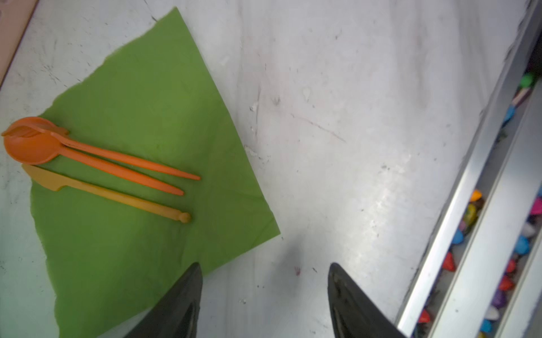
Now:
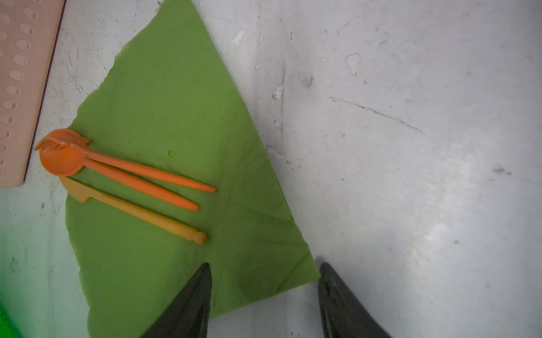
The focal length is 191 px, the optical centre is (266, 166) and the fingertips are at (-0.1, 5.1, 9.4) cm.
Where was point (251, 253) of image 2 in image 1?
[232, 224]
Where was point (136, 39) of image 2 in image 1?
[129, 45]
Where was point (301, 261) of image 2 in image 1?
[268, 224]
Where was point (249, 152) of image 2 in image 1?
[231, 149]
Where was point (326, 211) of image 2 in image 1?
[286, 193]
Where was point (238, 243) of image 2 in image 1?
[220, 218]
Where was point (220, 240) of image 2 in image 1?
[203, 218]
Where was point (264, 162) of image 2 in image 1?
[243, 157]
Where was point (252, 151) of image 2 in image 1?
[233, 148]
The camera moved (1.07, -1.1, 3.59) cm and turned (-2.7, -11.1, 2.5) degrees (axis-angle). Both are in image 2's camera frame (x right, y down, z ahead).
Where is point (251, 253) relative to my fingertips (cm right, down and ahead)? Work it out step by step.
Same point in image 1: (232, 224)
Lens distortion: small
Without the rotation = (232, 224) rotated by (2.7, 11.1, -2.5) degrees = (272, 214)
Disparity in y = 214 - 253 = -39 px
Pixels from centre = 214 - 166 = 48 px
Depth = (focal length · move down - pixels from centre · move ahead) / disparity = (191 · (-1.1) - 48 · 3.59) / (-39) = (-210.1 - 172.32) / (-39) = -382.42 / (-39) = 9.8 cm
Right of the camera ≈ -0.7 cm
Down from the camera ≈ 4.2 cm
Offset = (right, down, depth) - fingertips = (-0.7, 4.2, 9.8) - (-0.1, 5.1, 9.4) = (-0.6, -0.9, 0.4) cm
Between the fingers? maybe
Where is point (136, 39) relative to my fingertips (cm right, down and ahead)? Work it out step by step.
Same point in image 1: (129, 45)
Lens distortion: small
Without the rotation = (129, 45) rotated by (2.7, 11.1, -2.5) degrees = (171, 51)
Disparity in x = 171 - 136 = 35 px
Pixels from centre = 171 - 266 = -95 px
Depth = (focal length · move right - pixels from centre · move ahead) / disparity = (191 · 1.07 - (-95) · 3.59) / 35 = (204.37 - (-341.05)) / 35 = 545.42 / 35 = 15.6 cm
Right of the camera ≈ -10.6 cm
Down from the camera ≈ -9.8 cm
Offset = (right, down, depth) - fingertips = (-10.6, -9.8, 15.6) - (-0.1, 5.1, 9.4) = (-10.5, -14.9, 6.2) cm
Between the fingers? no
